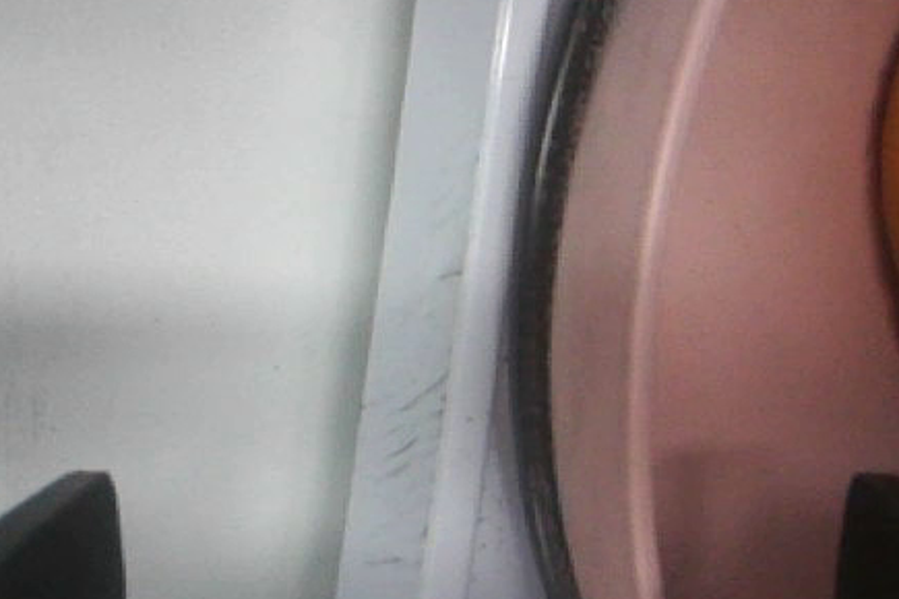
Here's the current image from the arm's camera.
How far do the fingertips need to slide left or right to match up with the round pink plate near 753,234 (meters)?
0.045m to the right
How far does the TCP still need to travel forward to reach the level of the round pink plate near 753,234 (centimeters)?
About 5.7cm
